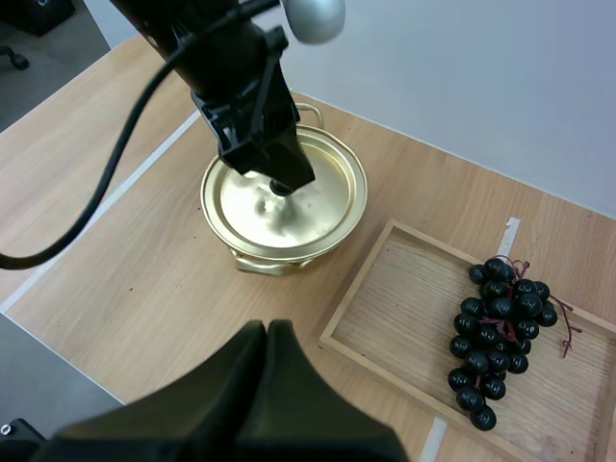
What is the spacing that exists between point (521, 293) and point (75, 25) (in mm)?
2248

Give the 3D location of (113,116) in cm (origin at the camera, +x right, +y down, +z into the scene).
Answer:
(-29.3, -17.3, 54.4)

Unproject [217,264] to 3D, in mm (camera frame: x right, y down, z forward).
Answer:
(-108, 34, 424)

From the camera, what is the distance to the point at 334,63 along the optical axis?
48.4 centimetres

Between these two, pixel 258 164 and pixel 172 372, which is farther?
pixel 172 372

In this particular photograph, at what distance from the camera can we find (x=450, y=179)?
47.9cm

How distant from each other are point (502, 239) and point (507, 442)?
0.218 meters

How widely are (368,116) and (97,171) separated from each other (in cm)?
37.7

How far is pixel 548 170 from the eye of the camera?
1.457 feet

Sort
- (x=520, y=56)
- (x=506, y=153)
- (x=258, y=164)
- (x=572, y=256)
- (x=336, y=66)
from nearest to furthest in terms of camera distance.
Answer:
(x=258, y=164)
(x=520, y=56)
(x=572, y=256)
(x=506, y=153)
(x=336, y=66)

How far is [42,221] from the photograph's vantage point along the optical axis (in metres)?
0.456

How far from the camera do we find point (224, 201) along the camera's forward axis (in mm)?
382

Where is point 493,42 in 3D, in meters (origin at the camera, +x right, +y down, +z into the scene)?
(0.177, -0.188, 0.362)

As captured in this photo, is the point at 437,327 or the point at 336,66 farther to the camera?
the point at 336,66

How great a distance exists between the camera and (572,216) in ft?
1.473

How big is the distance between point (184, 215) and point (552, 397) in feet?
1.428

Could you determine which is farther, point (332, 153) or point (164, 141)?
point (164, 141)

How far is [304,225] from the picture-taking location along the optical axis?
36.2 centimetres

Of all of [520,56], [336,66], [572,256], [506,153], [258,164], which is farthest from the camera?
[336,66]

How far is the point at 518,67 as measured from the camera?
0.370 metres

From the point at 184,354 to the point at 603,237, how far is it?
489 millimetres

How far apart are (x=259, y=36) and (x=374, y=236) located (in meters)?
0.273

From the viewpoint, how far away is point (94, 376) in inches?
14.39
